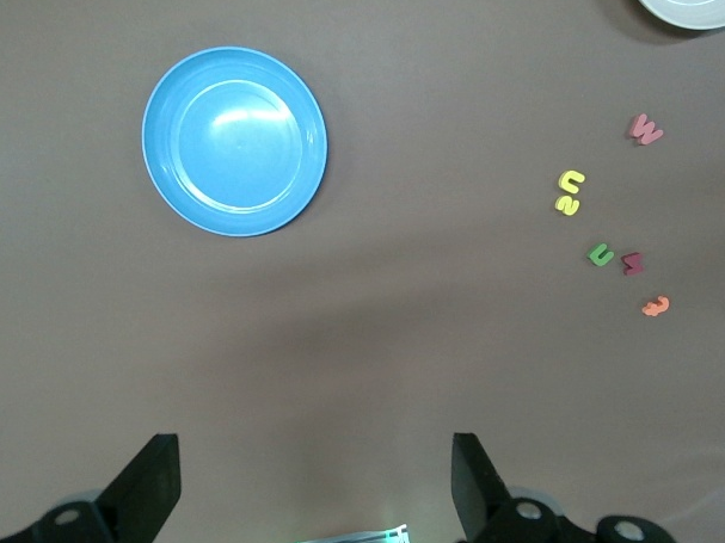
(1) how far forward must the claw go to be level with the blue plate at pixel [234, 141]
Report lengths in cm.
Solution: 36.1
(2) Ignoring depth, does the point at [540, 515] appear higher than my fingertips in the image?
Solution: no
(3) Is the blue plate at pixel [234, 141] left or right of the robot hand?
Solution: left
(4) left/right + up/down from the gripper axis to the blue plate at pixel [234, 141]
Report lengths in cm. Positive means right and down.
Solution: [-11.3, -17.2]
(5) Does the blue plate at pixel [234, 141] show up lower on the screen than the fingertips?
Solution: no
